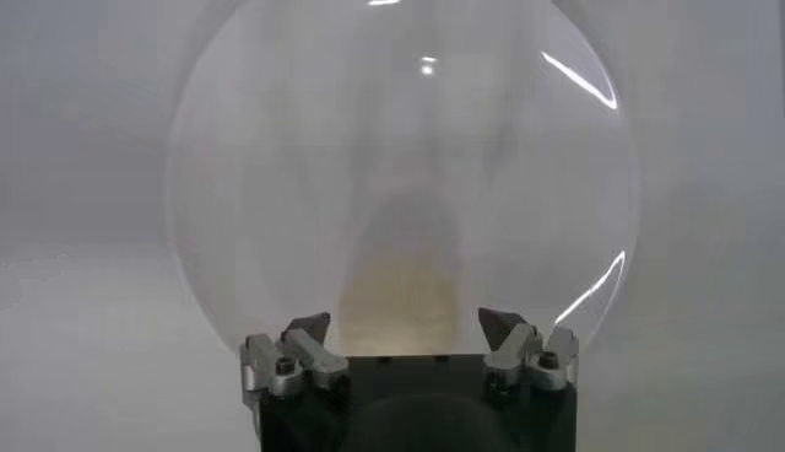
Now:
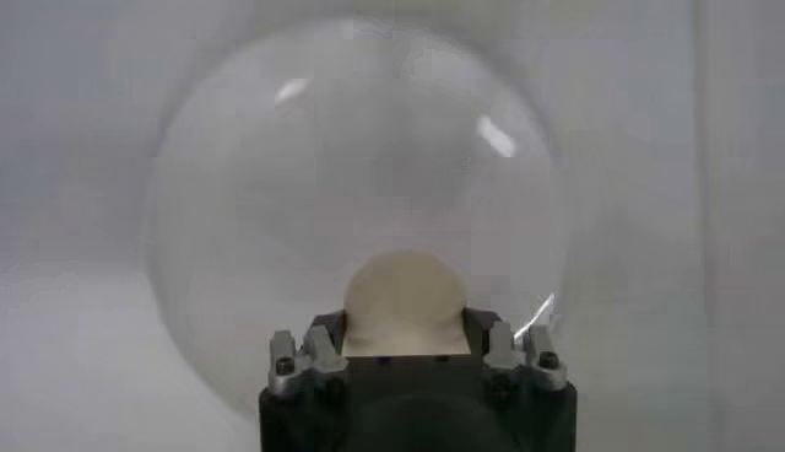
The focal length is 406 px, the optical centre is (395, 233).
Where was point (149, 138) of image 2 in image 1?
[171, 85]
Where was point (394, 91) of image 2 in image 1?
[442, 29]
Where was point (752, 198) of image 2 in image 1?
out of view
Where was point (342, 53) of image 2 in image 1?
out of view
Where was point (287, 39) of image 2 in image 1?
out of view
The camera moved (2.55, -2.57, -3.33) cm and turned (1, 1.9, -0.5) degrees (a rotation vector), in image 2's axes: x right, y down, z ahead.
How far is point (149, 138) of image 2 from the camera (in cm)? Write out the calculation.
Match in image 1: (171, 85)
Lens distortion: small
Corrected for the turn = (171, 85) rotated by (-1, -1.9, 0.5) degrees = (156, 88)
Parallax in y = 88 - 138 = -50 px
Pixels from centre = 88 - 233 = -145 px
Depth = (focal length * move down - pixels from centre * move ahead) / parallax = (406 * (-2.57) - (-145) * (-3.33)) / (-50) = (-1043.42 - 482.85) / (-50) = -1526.27 / (-50) = 30.5 cm
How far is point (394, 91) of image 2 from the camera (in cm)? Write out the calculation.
Match in image 1: (442, 29)
Lens distortion: small
Corrected for the turn = (442, 29) rotated by (-1, -1.9, 0.5) degrees = (430, 39)
Parallax in y = 39 - 91 = -52 px
Pixels from centre = 39 - 233 = -194 px
Depth = (focal length * move down - pixels from centre * move ahead) / parallax = (406 * (-2.57) - (-194) * (-3.33)) / (-52) = (-1043.42 - 646.02) / (-52) = -1689.44 / (-52) = 32.5 cm
